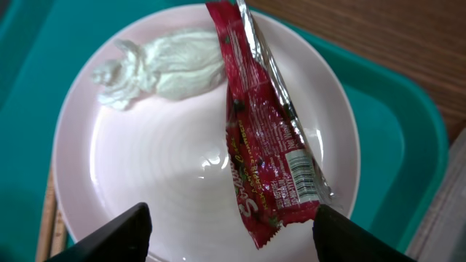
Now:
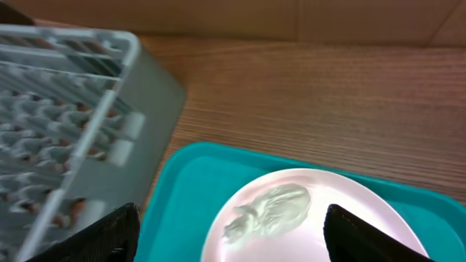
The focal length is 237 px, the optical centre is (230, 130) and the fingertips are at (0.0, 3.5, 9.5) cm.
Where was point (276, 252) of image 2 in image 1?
[174, 121]
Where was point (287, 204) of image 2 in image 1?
[191, 46]
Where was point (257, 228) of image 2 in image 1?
[140, 78]
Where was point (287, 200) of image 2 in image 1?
[192, 41]
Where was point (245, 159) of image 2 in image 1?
out of view
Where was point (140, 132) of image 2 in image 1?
out of view
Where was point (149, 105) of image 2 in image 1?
out of view
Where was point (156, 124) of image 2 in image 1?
out of view
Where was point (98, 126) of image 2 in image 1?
out of view
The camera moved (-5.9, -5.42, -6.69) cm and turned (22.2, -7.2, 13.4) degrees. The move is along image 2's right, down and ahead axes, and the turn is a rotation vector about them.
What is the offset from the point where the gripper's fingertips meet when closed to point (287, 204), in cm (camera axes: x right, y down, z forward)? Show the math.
Match in image 1: (191, 46)
Lens distortion: small
With the camera's turn undone = (191, 46) rotated by (-22.2, 7.2, -13.4) degrees = (216, 148)
Disparity in x = 216 − 287 = -71 px
Pixels from centre = 216 − 230 = -14 px
Depth = (focal length × move right − pixels from centre × move ahead) ÷ disparity = (237 × (-5.9) − (-14) × (-6.69)) ÷ (-71) = (-1398.3 − 93.66) ÷ (-71) = -1491.96 ÷ (-71) = 21.0 cm
Right of the camera = (x − centre x) × depth ÷ focal length = (287 − 230) × 21.0 ÷ 237 = 5.1 cm
Down from the camera = (y − centre y) × depth ÷ focal length = (204 − 130) × 21.0 ÷ 237 = 6.6 cm
From the fingertips = (right, down, depth) − fingertips = (5.1, 6.6, 21.0) − (0.0, 3.5, 9.5) = (5.1, 3.1, 11.5) cm
Between the fingers? no
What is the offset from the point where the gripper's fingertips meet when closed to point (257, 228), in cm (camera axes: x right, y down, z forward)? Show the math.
Match in image 1: (140, 78)
Lens distortion: small
With the camera's turn undone = (140, 78) rotated by (-22.2, 7.2, -13.4) degrees = (174, 189)
Disparity in x = 174 − 257 = -83 px
Pixels from centre = 174 − 230 = -56 px
Depth = (focal length × move right − pixels from centre × move ahead) ÷ disparity = (237 × (-5.9) − (-56) × (-6.69)) ÷ (-83) = (-1398.3 − 374.64) ÷ (-83) = -1772.94 ÷ (-83) = 21.4 cm
Right of the camera ≈ 2.4 cm
Down from the camera ≈ 9.0 cm
From the fingertips = (right, down, depth) − fingertips = (2.4, 9.0, 21.4) − (0.0, 3.5, 9.5) = (2.4, 5.5, 11.9) cm
Between the fingers? no
